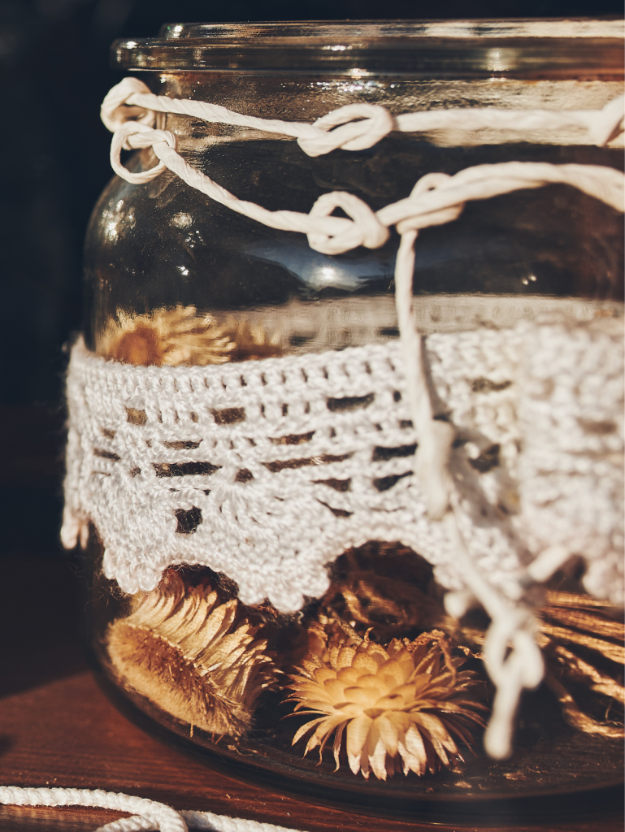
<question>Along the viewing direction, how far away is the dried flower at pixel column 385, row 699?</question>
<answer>Depth: 8.1 inches.</answer>
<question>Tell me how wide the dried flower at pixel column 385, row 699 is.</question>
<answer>Around 1.4 inches across.</answer>
